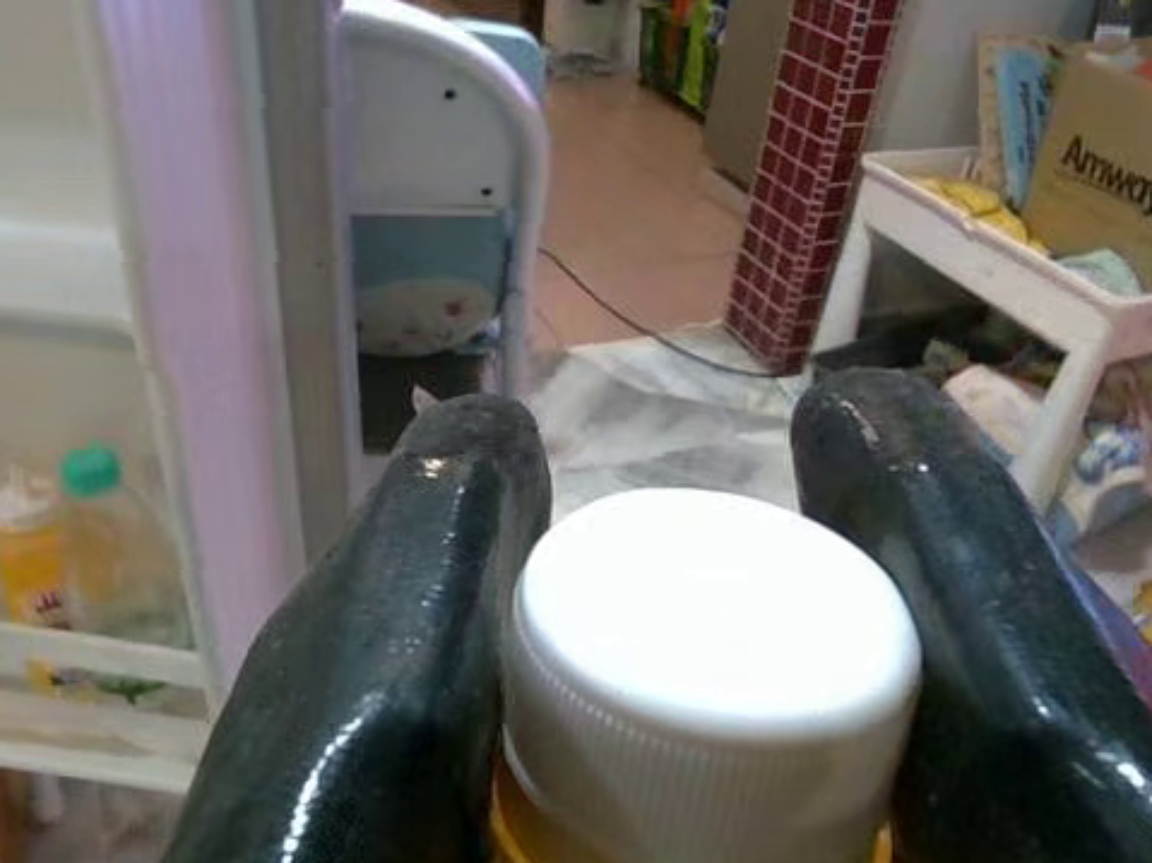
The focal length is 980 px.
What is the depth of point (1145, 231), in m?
1.24
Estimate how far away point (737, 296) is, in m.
1.69
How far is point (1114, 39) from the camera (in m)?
1.39
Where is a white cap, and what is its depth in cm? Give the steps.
Pixel: (710, 645)
Edge pixels: (506, 633), (903, 746)
Size in pixels = √((903 - 506)² + (746 - 633)²) = 413 px
Physical size ≈ 2.7 cm
Depth = focal length · physical size / size in pixels = 980 · 2.7 / 413 = 6.4 cm
